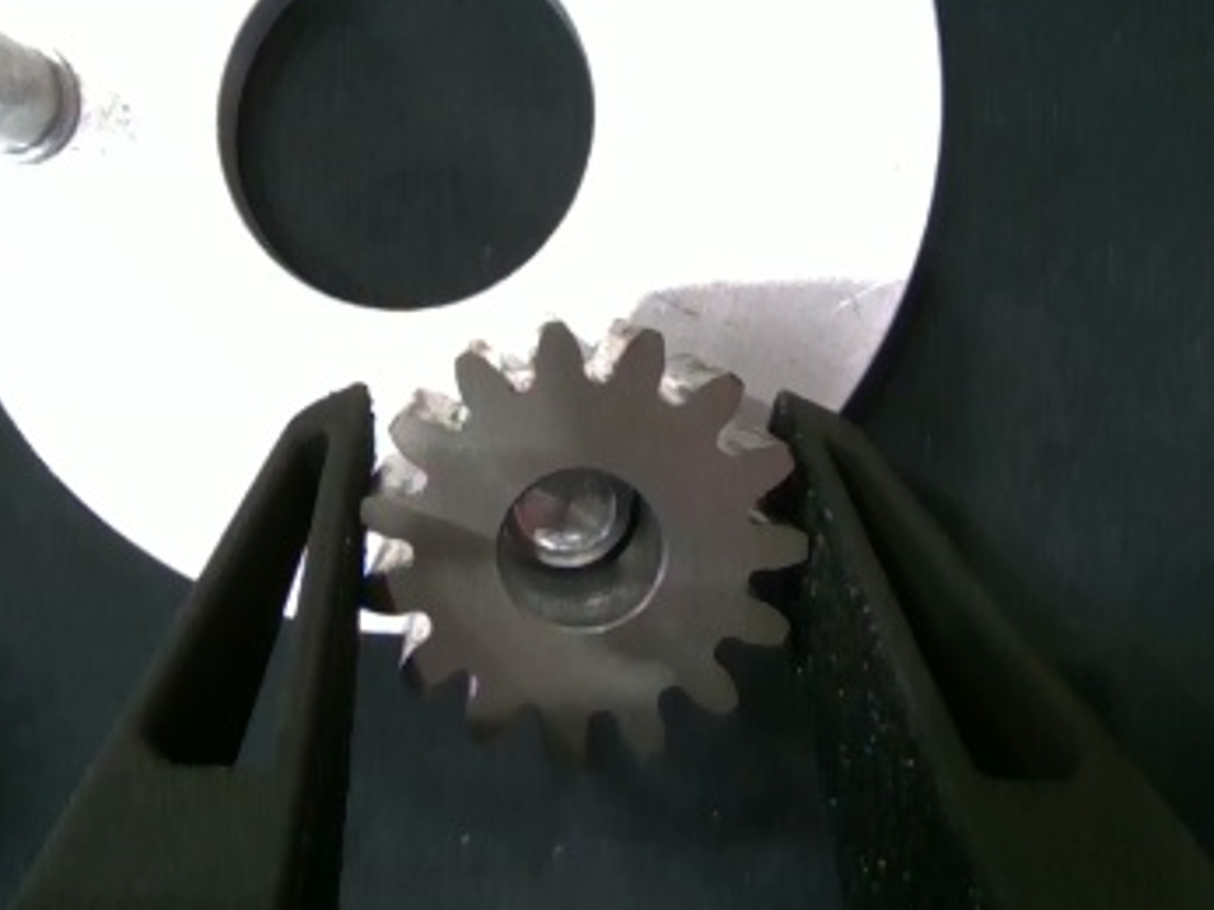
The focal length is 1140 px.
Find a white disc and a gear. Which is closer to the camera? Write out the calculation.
White disc: pixel (739, 232), depth: about 14.8 cm
Gear: pixel (579, 547), depth: about 11.9 cm
Depths: 11.9 < 14.8
Closer to the camera: gear
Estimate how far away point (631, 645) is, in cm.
10.9
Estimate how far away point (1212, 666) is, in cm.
15.2
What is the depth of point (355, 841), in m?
0.17
